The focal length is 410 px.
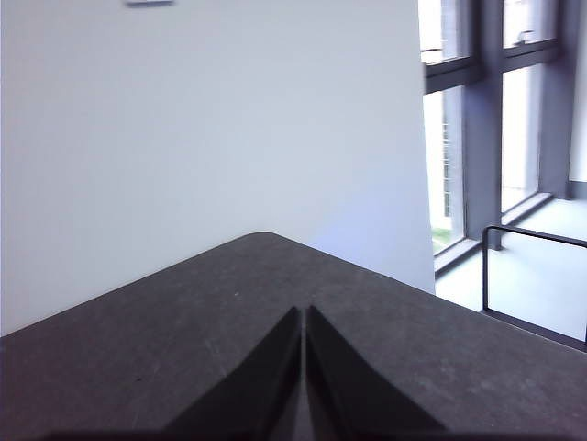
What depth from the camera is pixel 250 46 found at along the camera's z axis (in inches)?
33.22

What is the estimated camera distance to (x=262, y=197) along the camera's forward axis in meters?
0.951

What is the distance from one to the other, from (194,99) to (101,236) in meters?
0.307

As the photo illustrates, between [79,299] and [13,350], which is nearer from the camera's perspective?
[13,350]

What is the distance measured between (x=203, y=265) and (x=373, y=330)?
0.410m

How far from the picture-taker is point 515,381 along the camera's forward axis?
0.433m

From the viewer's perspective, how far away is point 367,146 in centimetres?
113.1

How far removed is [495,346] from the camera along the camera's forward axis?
48.6 centimetres

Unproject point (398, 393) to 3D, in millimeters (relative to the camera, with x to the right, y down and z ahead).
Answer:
(18, 32, 77)

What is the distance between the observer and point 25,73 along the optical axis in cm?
62.7

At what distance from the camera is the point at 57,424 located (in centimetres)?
47.9

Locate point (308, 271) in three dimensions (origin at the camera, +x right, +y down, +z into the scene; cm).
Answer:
(1.3, 9.3, 74.3)

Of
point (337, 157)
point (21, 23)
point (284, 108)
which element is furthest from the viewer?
point (337, 157)

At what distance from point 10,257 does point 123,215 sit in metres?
0.183

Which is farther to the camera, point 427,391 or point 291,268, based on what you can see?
point 291,268

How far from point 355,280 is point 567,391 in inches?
13.10

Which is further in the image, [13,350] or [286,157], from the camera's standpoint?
[286,157]

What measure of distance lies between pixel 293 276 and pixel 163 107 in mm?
390

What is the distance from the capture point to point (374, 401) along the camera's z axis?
0.240 ft

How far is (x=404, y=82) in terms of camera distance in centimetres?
116.4

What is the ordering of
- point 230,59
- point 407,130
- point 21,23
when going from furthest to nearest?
1. point 407,130
2. point 230,59
3. point 21,23

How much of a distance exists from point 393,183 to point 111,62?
0.810m

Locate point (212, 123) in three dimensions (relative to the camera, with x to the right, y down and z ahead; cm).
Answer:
(-17.9, -19.2, 83.2)
